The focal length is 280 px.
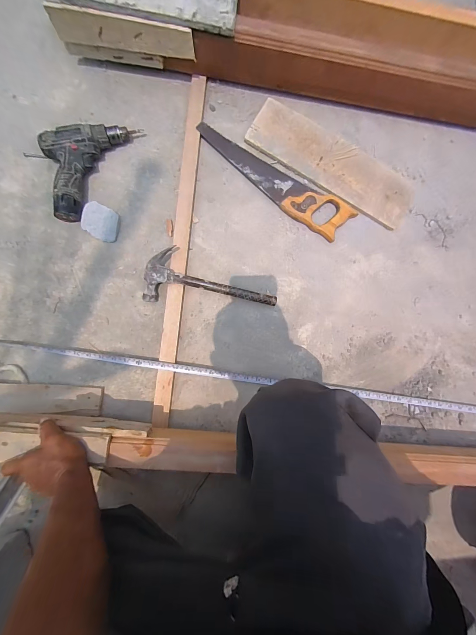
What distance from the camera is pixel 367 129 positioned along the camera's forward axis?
697 millimetres

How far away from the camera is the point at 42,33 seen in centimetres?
66.1

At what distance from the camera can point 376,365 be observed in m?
0.644

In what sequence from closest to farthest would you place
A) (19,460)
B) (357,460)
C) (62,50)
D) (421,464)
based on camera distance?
(357,460) → (19,460) → (421,464) → (62,50)

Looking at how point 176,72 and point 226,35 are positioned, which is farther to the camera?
point 176,72

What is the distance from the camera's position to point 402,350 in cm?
65.3

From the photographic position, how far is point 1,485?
1.535ft

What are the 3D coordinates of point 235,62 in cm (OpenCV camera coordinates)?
(-0.5, -58.4, 63.2)

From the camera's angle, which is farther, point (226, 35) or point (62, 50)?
point (62, 50)

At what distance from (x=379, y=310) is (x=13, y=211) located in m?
0.852

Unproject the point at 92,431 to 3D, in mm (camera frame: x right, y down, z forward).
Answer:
(-241, 189, 456)

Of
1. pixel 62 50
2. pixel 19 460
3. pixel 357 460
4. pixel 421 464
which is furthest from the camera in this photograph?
pixel 62 50

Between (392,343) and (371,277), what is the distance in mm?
166

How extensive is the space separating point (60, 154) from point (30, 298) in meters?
0.309

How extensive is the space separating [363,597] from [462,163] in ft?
3.108

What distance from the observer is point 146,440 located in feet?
1.540

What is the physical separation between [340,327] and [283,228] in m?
0.268

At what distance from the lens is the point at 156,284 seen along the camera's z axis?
581 millimetres

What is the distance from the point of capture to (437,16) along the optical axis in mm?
632

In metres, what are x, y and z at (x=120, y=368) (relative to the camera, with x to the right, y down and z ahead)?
(-0.252, 0.109, 0.590)

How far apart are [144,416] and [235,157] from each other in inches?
24.76

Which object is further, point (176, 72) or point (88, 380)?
point (176, 72)

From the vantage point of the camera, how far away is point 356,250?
0.666 metres
